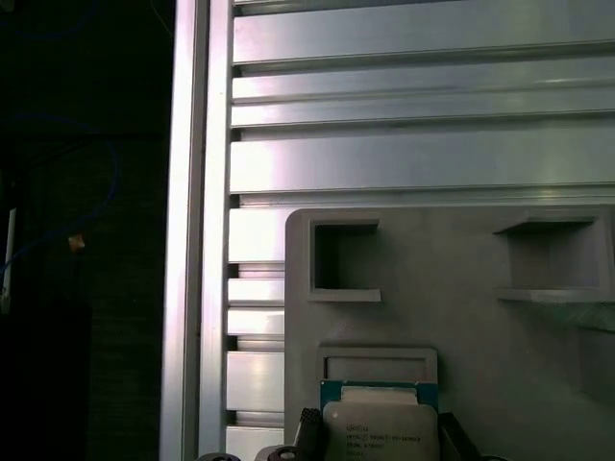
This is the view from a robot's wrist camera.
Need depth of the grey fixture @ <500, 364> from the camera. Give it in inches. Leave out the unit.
7.3
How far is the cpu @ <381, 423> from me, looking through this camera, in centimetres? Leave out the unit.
11.9
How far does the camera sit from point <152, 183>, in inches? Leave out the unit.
40.8
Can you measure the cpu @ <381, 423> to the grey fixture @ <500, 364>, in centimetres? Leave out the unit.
9.9
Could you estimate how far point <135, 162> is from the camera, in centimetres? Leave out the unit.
104.5
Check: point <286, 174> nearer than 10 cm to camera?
no
